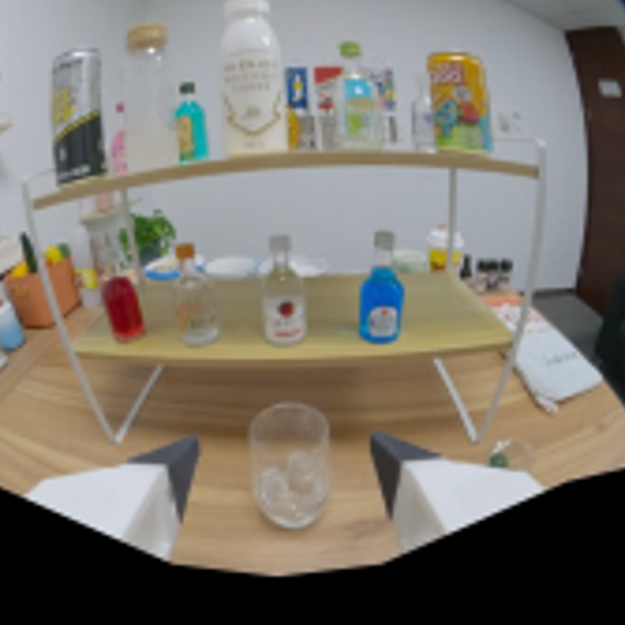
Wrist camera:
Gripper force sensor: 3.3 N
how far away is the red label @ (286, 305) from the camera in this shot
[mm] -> 282 mm.
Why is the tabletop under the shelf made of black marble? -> It isn't black marble; the tabletop has a light brown wood-grain look.
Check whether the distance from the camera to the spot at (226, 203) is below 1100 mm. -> No.
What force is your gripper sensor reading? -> My gripper force sensor reads 3.3 N.
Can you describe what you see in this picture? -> A two-tier shelf holding bottles and cans stands on a wooden table, with a clear glass in front of it between two gripper fingers.
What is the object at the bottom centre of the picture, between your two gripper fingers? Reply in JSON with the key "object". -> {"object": "clear glass"}
